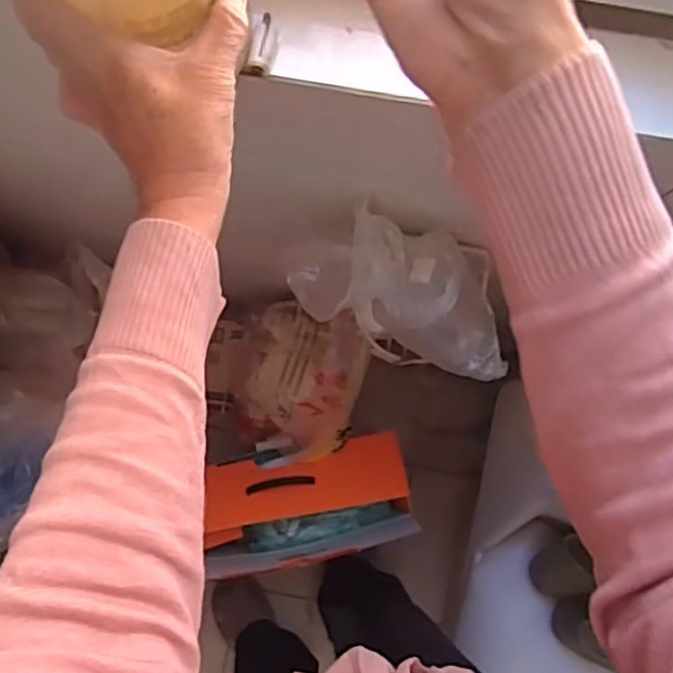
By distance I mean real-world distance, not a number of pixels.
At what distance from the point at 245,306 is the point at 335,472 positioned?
304 millimetres

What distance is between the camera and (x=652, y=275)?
0.261 m

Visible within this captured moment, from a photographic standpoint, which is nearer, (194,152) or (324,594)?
(194,152)

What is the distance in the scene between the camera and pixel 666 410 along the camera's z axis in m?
0.266

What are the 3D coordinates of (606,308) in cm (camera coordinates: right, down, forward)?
(10.1, -1.0, 26.7)

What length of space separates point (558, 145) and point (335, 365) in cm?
80.7

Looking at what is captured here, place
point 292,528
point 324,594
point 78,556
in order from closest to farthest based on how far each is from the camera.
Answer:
1. point 78,556
2. point 292,528
3. point 324,594

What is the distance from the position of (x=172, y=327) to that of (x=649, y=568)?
235mm

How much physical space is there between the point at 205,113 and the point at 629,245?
21.4cm

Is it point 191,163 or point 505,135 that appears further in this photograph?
point 191,163

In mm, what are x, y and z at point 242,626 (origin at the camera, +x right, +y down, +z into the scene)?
(-179, 553, 1276)

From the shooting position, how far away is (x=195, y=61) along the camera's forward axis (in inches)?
14.29

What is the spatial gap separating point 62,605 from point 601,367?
237 millimetres

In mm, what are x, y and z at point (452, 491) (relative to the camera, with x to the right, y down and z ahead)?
(244, 332, 1467)

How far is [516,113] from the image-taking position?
260 millimetres

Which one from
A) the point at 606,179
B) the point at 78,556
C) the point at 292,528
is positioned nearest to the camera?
the point at 606,179

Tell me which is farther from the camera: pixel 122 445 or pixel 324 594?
pixel 324 594

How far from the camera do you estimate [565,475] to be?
306 millimetres

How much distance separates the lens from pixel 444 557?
146.2 centimetres

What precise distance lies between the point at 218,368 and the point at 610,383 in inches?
39.45

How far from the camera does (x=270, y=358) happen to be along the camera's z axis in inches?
42.02

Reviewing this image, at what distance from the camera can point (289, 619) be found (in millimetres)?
1268

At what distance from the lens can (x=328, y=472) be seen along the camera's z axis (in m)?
1.074
